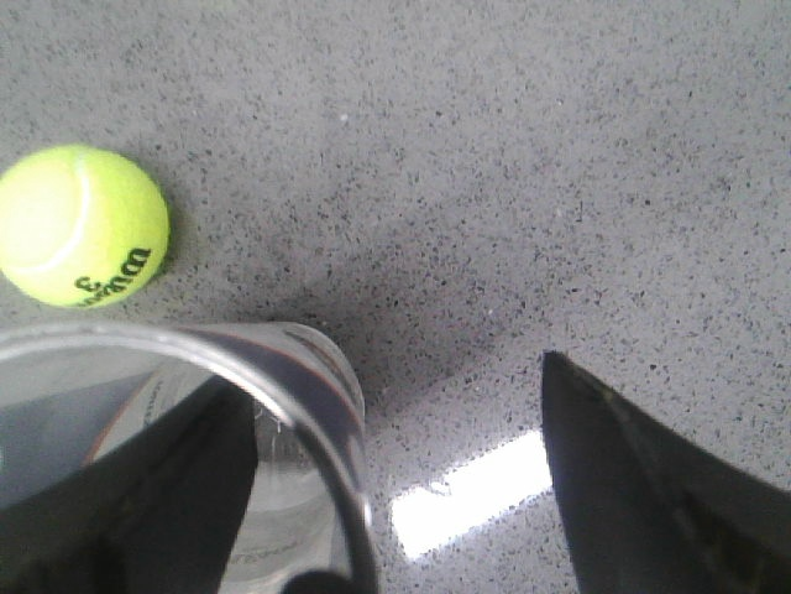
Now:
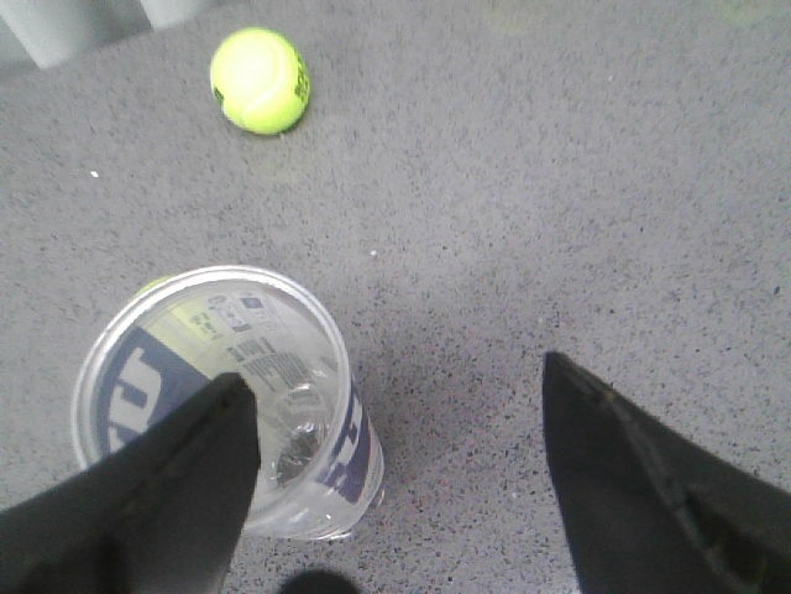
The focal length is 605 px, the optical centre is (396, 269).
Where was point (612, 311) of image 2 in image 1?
[648, 201]
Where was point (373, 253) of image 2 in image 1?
[344, 117]
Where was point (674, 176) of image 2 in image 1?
[735, 24]
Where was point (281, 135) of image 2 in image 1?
out of view
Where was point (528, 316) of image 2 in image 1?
[544, 207]
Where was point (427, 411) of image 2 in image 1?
[414, 328]
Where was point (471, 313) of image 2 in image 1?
[472, 203]
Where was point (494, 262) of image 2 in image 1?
[503, 135]
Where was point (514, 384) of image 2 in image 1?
[524, 294]
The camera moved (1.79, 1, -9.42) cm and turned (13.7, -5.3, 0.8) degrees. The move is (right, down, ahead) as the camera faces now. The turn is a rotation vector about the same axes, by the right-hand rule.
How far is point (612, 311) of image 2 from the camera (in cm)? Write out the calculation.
Match in image 1: (648, 201)
Lens distortion: small
Corrected for the turn = (648, 201) rotated by (-13.7, 5.3, -0.8) degrees = (717, 343)
Shift in x = 717 - 612 = 105 px
Pixels from centre = 717 - 396 = 321 px
Depth = (focal length × move right - pixels from centre × move ahead) / shift = (605 × 1.79 - 321 × (-9.42)) / 105 = (1082.95 - (-3023.82)) / 105 = 4106.77 / 105 = 39.1 cm
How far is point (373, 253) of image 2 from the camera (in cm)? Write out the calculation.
Match in image 1: (344, 117)
Lens distortion: small
Corrected for the turn = (344, 117) rotated by (-13.7, 5.3, -0.8) degrees = (400, 265)
Shift in x = 400 - 373 = 27 px
Pixels from centre = 400 - 396 = 4 px
Depth = (focal length × move right - pixels from centre × move ahead) / shift = (605 × 1.79 - 4 × (-9.42)) / 27 = (1082.95 - (-37.68)) / 27 = 1120.63 / 27 = 41.5 cm
